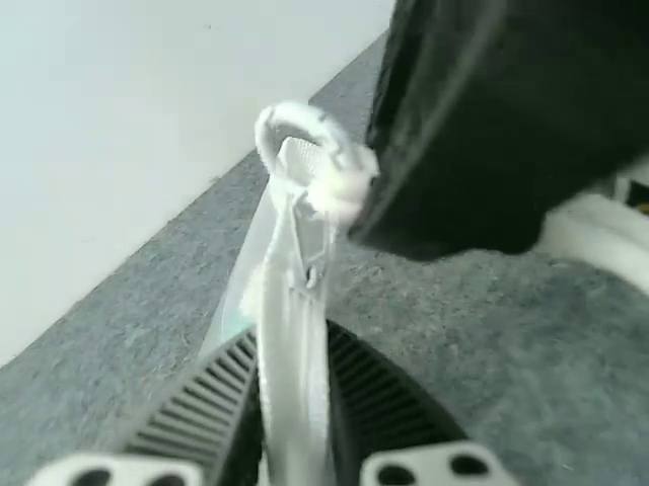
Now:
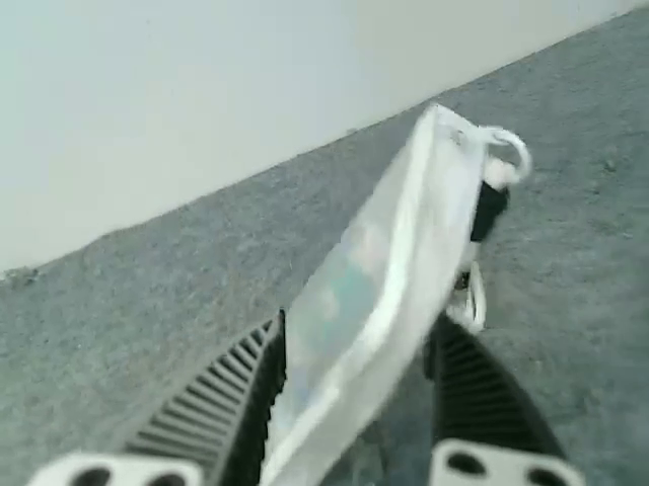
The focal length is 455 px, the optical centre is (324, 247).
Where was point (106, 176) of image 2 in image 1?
out of view
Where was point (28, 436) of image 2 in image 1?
out of view
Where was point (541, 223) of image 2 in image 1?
hidden
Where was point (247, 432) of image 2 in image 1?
on the gripper
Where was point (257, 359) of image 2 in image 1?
on the gripper
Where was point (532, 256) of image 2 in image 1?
hidden
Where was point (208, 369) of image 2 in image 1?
on the gripper
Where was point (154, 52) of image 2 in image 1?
out of view
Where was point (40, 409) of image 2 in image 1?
out of view
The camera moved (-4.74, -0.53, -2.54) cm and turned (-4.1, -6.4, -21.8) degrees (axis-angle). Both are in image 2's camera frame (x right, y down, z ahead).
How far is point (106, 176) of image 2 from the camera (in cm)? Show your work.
Same point in image 1: out of view, so can't triangulate
Estimated depth ≈ 52.5 cm
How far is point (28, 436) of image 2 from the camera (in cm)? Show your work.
Same point in image 1: out of view, so can't triangulate
Estimated depth ≈ 31.9 cm
